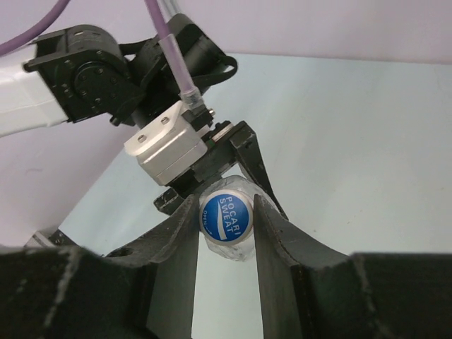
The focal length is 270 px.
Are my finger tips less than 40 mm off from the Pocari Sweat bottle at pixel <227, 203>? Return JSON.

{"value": true}

